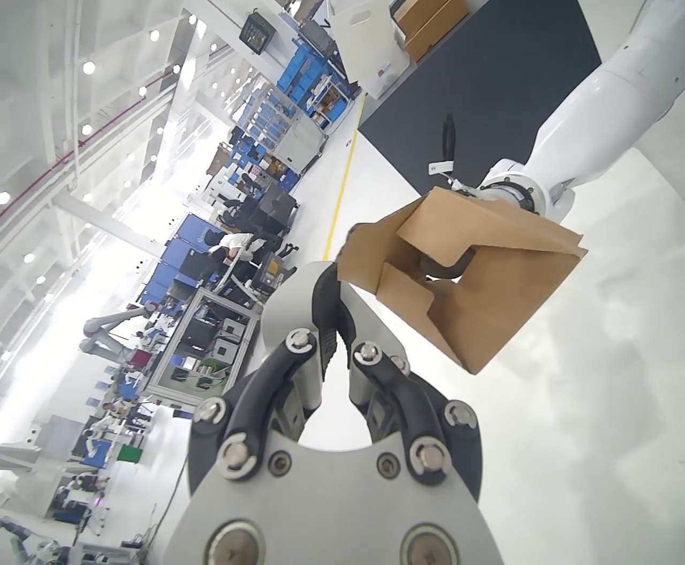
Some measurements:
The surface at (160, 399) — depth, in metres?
2.56 m, roughly.
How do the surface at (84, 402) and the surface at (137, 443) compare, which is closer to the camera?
It's the surface at (137, 443).
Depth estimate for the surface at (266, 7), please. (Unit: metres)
Maybe 5.41 m.
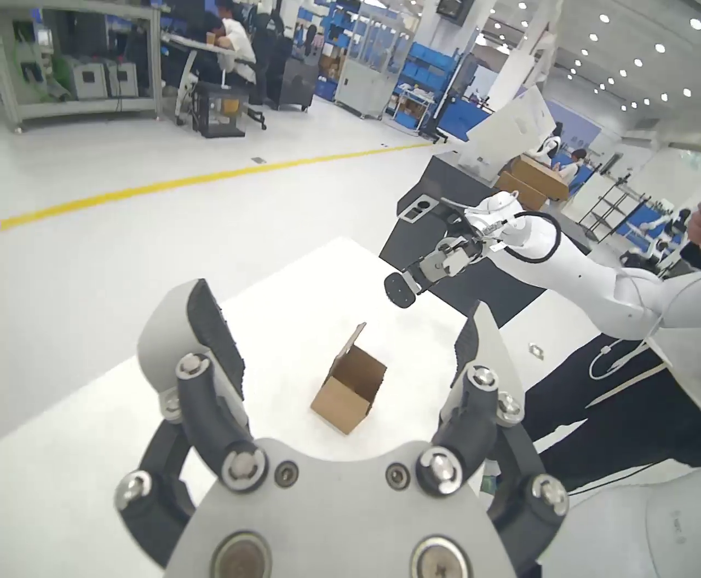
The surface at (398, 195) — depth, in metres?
3.10 m, roughly.
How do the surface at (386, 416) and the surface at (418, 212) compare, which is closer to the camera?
It's the surface at (418, 212).
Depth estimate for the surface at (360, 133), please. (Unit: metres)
Maybe 4.53 m.
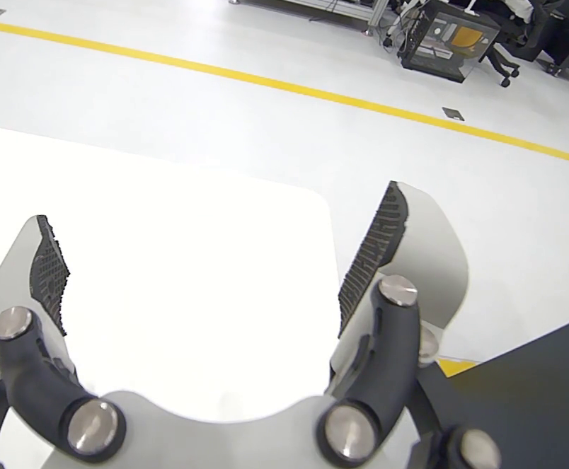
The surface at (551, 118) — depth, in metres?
2.62 m, roughly.
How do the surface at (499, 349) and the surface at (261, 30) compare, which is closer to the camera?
It's the surface at (499, 349).
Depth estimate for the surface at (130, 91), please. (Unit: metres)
Maybe 1.52 m.
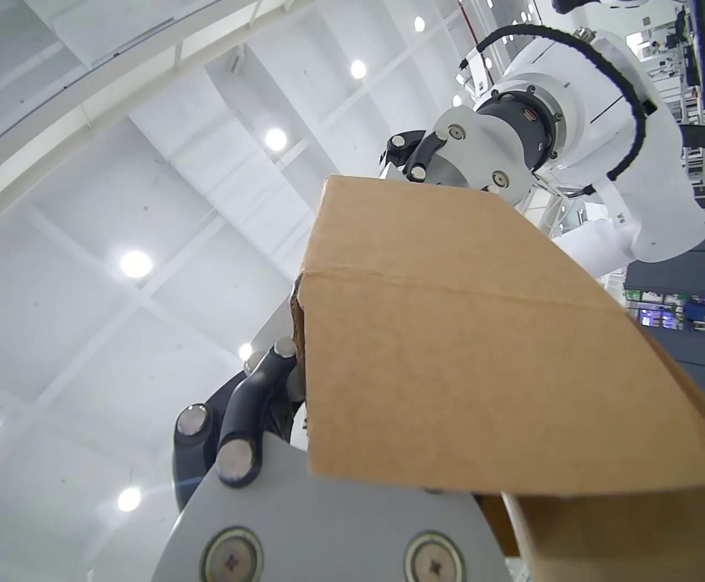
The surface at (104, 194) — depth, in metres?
4.96 m, roughly.
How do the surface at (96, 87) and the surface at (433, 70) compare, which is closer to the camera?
It's the surface at (96, 87).
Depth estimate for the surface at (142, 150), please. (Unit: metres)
Maybe 5.08 m.
